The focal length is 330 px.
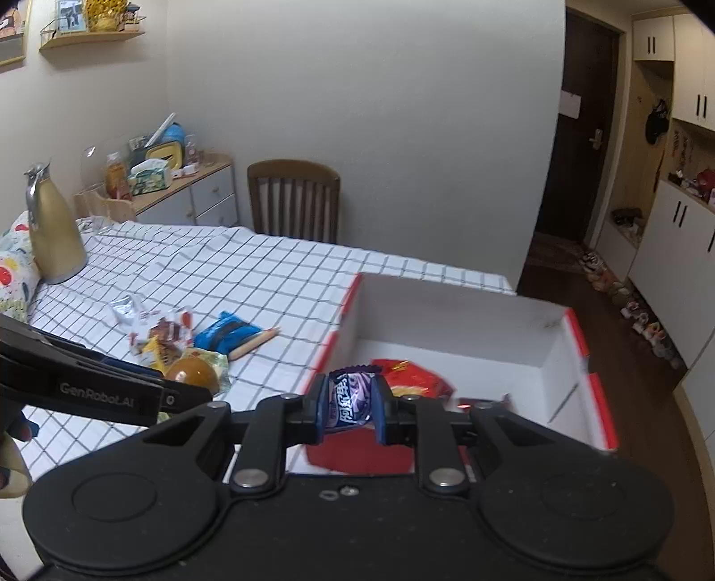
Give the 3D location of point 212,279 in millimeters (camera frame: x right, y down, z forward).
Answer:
(-246, -45, 556)

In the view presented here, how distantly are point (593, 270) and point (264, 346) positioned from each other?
2.560 meters

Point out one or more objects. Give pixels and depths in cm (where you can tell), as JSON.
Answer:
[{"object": "purple candy wrapper", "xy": [351, 398]}, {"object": "gold thermos", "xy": [51, 231]}, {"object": "sideboard", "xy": [178, 187], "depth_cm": 95.2}]

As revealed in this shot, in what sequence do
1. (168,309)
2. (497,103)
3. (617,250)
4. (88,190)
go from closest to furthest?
(168,309), (88,190), (497,103), (617,250)

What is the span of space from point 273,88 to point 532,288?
184.6 centimetres

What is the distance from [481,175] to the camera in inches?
42.08

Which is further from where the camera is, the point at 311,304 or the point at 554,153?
the point at 554,153

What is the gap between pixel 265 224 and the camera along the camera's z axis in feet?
4.466

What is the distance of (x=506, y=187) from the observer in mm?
1064

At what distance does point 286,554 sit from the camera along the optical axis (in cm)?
3.9

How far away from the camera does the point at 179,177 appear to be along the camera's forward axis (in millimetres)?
1047

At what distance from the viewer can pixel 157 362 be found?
1.177 feet

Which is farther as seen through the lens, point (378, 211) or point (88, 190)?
point (378, 211)

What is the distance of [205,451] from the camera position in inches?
2.63

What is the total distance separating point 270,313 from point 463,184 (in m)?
0.931

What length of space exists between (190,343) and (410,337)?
0.944 ft

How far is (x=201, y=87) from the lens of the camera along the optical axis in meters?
1.059

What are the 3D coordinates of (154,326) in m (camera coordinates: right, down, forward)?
(-0.260, 0.029, 0.385)
